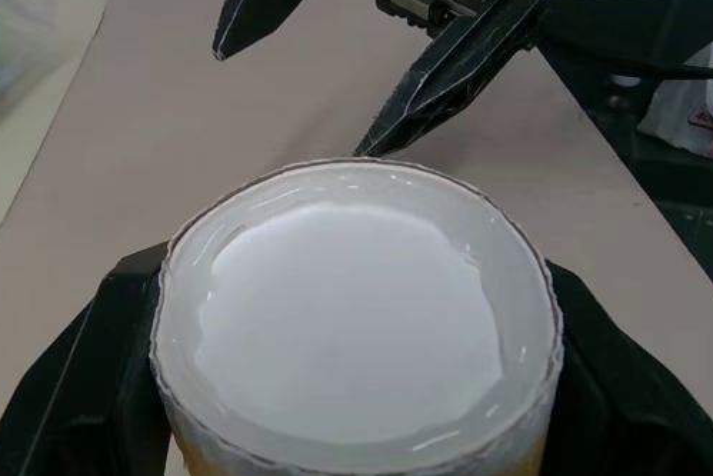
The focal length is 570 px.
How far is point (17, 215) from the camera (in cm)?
34.9
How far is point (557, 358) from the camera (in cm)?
6.2
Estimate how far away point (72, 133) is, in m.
0.410
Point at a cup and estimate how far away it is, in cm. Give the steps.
Position in the image: (356, 330)
Endpoints: (152, 360), (560, 357)
Size in the image = sqrt((560 - 152)**2 + (360 - 357)**2) = 408 px
True size ~ 4.6 cm
Distance = focal length * true size / size in the image = 570 * 4.6 / 408 = 6.4 cm
